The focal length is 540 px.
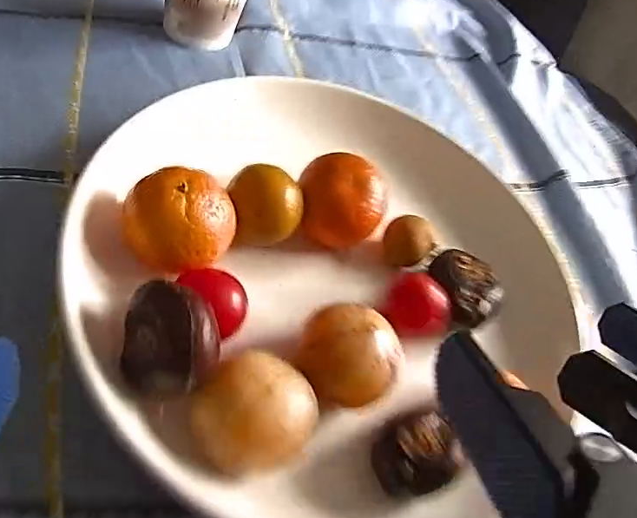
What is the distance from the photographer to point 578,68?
4.973ft

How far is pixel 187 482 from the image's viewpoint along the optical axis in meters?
0.15

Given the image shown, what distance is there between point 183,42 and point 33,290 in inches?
8.88

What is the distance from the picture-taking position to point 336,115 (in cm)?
31.4

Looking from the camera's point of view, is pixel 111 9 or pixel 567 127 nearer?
pixel 111 9

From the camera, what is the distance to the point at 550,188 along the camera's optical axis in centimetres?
39.0

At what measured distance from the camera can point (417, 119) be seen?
321mm

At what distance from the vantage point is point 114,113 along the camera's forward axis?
0.29 metres

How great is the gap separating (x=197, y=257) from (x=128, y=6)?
0.26m

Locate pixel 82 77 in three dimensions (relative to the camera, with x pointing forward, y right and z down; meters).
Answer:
(0.297, -0.147, -0.113)

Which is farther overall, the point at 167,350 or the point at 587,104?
the point at 587,104

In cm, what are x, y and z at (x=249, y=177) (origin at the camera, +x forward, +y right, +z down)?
(23.5, -3.1, -3.6)

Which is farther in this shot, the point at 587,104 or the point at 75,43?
the point at 587,104

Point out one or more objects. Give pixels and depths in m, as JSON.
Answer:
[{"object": "dark purple fruit", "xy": [167, 335], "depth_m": 0.175}, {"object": "white plate", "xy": [319, 105], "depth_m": 0.309}]

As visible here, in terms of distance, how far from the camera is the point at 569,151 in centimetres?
44.7

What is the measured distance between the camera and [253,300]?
0.24 metres

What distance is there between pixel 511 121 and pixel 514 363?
0.25 metres

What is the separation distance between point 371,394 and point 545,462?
0.424ft
